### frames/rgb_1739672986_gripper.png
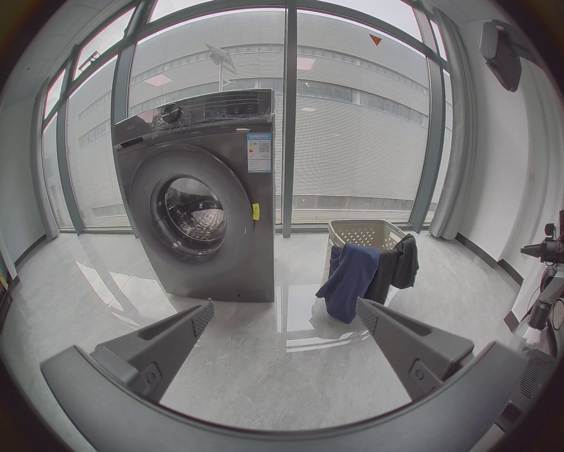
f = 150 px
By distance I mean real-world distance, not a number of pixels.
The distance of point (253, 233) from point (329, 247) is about 0.390 metres.
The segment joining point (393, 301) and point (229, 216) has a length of 0.900 metres.
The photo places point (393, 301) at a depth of 0.660 metres.
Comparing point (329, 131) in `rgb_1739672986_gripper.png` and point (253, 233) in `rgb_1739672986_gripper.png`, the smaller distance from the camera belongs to point (253, 233) in `rgb_1739672986_gripper.png`.
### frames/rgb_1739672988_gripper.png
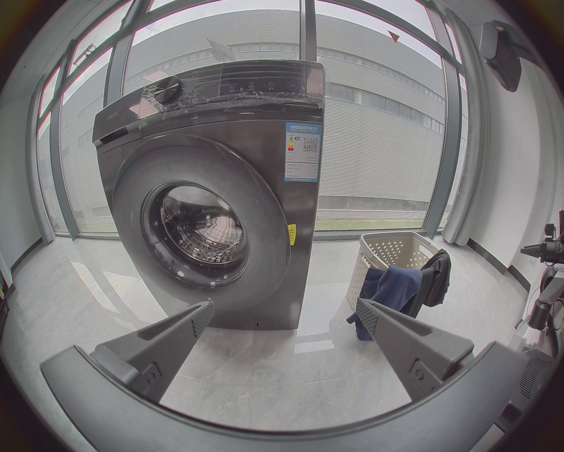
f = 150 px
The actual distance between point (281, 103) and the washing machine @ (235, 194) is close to 0.182 metres.
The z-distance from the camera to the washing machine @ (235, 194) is 0.275 metres.
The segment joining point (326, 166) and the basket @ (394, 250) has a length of 0.712 metres.
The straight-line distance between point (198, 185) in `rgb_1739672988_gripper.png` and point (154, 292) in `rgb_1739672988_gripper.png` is 0.496 metres.
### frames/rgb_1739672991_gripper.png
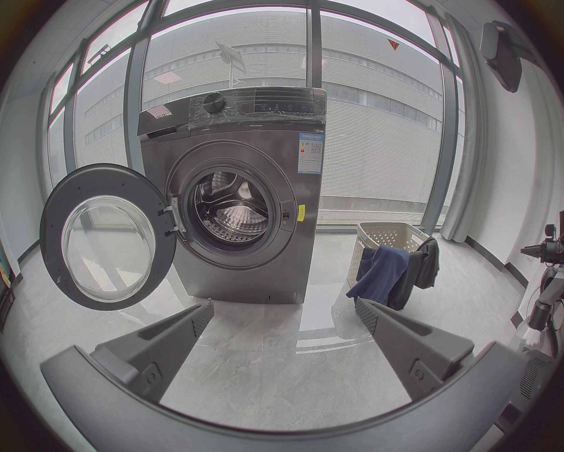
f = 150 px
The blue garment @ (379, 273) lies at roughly 0.516 metres from the camera.
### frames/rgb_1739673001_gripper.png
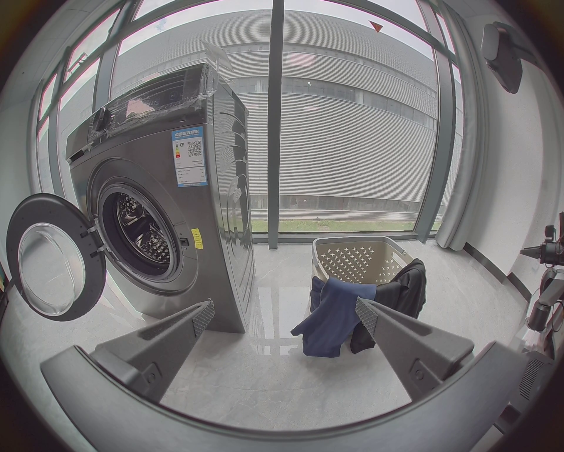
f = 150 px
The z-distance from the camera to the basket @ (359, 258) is 0.641 metres.
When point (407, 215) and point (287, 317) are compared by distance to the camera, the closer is point (287, 317).
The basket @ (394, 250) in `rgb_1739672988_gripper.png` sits 0.669 metres from the camera.
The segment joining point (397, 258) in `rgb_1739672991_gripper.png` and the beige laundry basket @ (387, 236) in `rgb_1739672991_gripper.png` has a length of 0.337 metres.
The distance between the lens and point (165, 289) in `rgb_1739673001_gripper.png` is 0.417 metres.
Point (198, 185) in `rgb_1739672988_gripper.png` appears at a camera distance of 0.277 metres.
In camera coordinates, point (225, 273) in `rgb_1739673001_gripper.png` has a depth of 0.374 metres.
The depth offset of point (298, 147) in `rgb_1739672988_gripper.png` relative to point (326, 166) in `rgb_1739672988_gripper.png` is -0.778 metres.
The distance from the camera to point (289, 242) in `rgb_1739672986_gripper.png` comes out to 1.199 metres.
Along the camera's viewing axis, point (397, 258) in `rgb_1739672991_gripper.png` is 0.483 metres out.
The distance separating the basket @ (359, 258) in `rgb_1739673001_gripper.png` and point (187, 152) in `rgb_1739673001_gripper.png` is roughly 0.722 metres.
